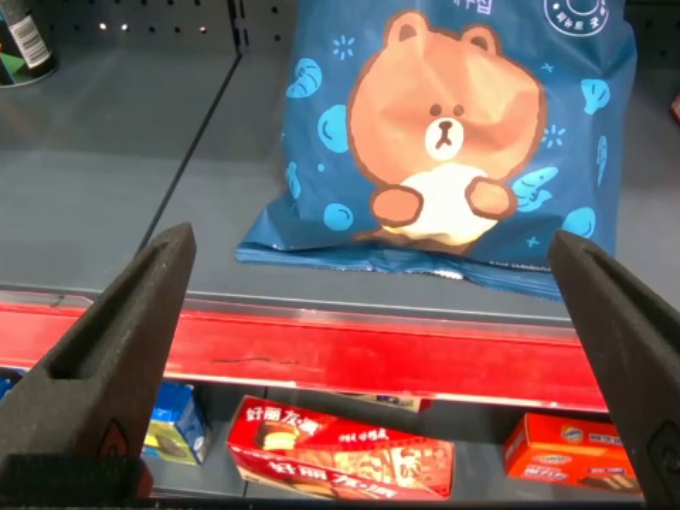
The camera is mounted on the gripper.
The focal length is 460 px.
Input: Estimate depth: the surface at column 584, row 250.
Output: That's 10.6 centimetres.
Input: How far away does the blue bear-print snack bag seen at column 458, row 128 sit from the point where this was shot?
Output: Its depth is about 17.4 centimetres.
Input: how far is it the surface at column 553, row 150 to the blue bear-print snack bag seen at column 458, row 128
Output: Close to 3.9 centimetres.
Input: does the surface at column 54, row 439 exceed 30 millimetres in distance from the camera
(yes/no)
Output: Yes.
